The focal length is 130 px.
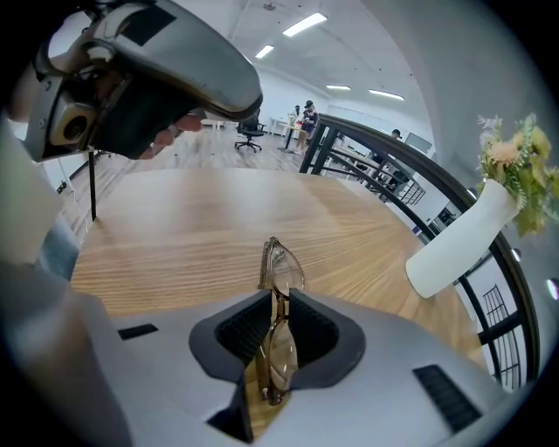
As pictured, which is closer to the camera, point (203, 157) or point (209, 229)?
point (209, 229)

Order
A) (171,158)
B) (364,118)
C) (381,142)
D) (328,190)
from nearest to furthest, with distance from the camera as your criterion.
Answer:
(328,190) → (381,142) → (171,158) → (364,118)

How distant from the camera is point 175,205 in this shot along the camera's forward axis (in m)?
0.164

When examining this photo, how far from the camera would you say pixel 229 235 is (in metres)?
0.158

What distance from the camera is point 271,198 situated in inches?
9.42

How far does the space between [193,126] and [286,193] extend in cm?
21.7

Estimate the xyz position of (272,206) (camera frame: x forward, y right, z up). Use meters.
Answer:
(0.224, -0.012, 0.030)

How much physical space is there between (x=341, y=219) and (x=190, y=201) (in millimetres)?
275

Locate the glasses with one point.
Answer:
(278, 298)

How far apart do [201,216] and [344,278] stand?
21.0 centimetres

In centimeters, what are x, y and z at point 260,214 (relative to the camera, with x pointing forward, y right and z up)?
(20.1, -2.9, 1.5)

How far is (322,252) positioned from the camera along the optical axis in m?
0.179

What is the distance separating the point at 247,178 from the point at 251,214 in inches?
4.58

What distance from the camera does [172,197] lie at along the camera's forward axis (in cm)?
17.3

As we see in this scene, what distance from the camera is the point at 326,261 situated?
169mm

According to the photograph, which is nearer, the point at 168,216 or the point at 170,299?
the point at 170,299

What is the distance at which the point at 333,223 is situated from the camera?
0.238 m

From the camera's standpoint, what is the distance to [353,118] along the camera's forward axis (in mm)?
3452
